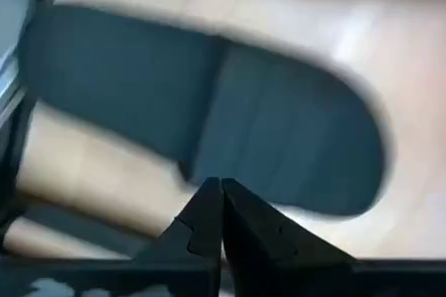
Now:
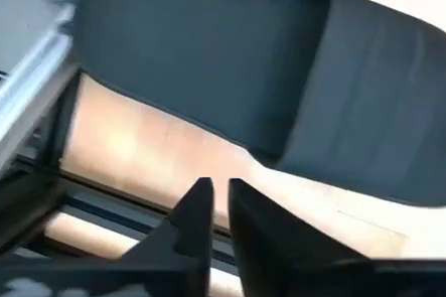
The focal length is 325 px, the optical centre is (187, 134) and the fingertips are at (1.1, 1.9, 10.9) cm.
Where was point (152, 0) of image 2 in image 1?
[88, 39]
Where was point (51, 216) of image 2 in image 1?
[7, 228]
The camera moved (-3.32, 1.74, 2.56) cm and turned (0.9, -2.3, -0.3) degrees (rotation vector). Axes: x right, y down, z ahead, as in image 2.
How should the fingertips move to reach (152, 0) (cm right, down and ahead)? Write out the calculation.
In image 1: (88, 39)
Lens distortion: small
Corrected for the turn = (88, 39) rotated by (-0.9, 2.3, 0.3) degrees = (103, 45)
Parallax in x = 103 - 152 = -49 px
Pixels from centre = 103 - 187 = -84 px
Depth = (focal length × move right - pixels from centre × move ahead) / parallax = (325 × (-3.32) - (-84) × 2.56) / (-49) = (-1079 - (-215.04)) / (-49) = -863.96 / (-49) = 17.6 cm
Right of the camera = (x - centre x) × depth / focal length = (152 - 187) × 17.6 / 325 = -1.9 cm
Down from the camera = (y - centre y) × depth / focal length = (0 - 134) × 17.6 / 325 = -7.3 cm
Offset = (right, down, depth) - fingertips = (-1.9, -7.3, 17.6) - (1.1, 1.9, 10.9) = (-3.0, -9.2, 6.7) cm
Between the fingers? no
